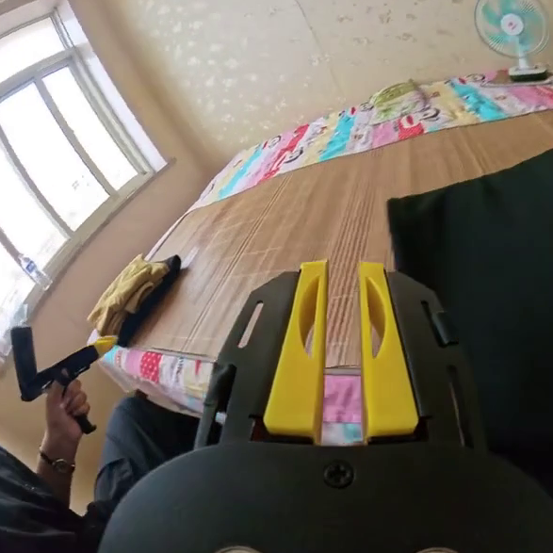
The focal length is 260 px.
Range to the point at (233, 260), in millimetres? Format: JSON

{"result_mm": 800}

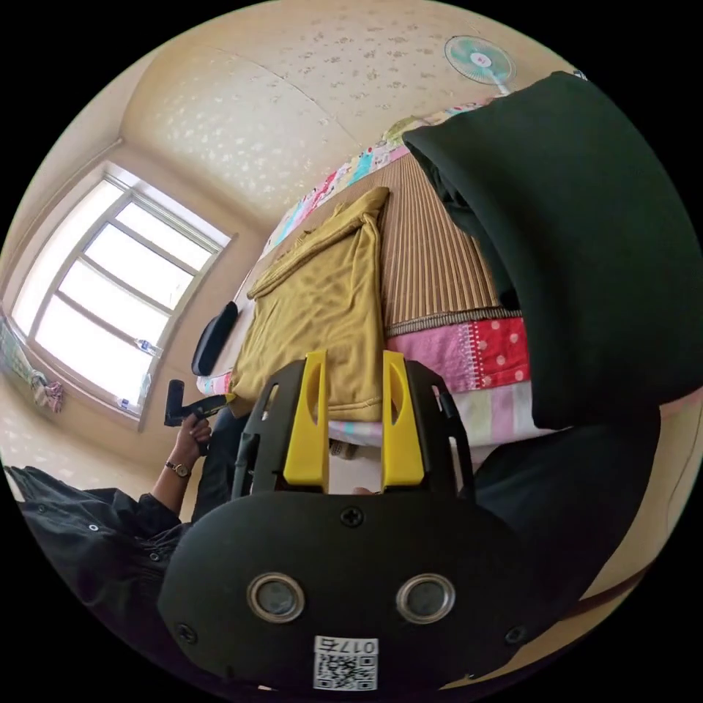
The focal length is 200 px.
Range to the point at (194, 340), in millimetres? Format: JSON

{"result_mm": 1407}

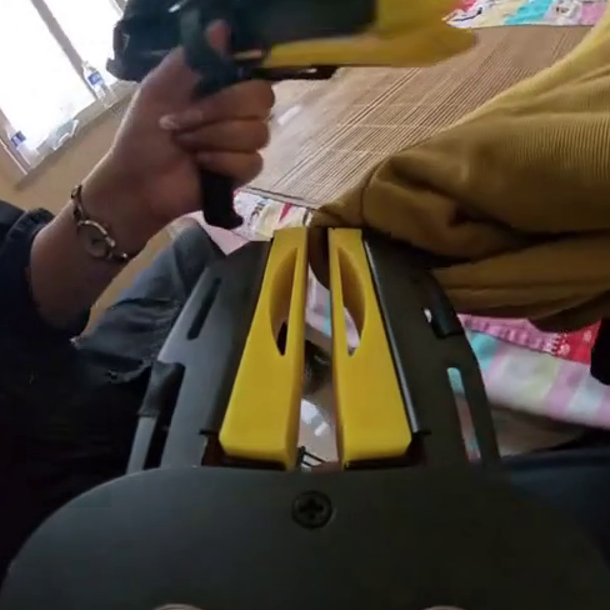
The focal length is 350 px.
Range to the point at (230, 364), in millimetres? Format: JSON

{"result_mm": 77}

